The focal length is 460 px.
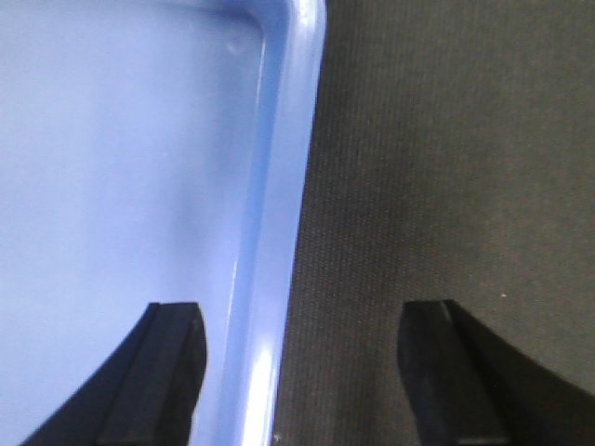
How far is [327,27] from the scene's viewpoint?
0.235 metres

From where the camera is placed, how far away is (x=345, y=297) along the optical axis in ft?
0.822

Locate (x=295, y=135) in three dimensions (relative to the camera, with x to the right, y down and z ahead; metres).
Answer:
(-0.001, -0.032, 0.205)

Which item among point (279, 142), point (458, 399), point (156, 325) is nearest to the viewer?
point (458, 399)

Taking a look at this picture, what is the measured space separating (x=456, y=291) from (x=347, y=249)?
0.066 meters

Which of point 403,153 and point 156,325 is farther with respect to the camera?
point 403,153

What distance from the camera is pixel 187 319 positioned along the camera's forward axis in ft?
0.328

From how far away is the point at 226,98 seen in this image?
0.236 meters

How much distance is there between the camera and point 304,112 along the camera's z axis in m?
0.205

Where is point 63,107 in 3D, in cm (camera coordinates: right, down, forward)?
(-11.3, -4.9, 22.7)

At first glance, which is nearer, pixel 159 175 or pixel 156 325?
pixel 156 325

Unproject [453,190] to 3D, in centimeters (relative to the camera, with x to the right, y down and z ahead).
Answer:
(8.3, -0.9, 24.6)

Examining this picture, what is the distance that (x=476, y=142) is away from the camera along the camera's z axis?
0.801 ft

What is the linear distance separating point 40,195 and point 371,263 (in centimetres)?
17.3

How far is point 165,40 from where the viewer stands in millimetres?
232

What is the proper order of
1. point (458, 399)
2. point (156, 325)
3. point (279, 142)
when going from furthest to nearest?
point (279, 142)
point (156, 325)
point (458, 399)

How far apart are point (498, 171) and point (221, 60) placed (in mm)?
156

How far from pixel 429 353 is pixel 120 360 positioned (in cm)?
5.9

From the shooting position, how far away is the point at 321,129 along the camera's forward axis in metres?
0.245

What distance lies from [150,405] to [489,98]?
23.0 cm

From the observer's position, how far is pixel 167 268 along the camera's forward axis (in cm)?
23.6

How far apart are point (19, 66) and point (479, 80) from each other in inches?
9.05

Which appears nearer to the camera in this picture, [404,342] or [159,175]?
[404,342]
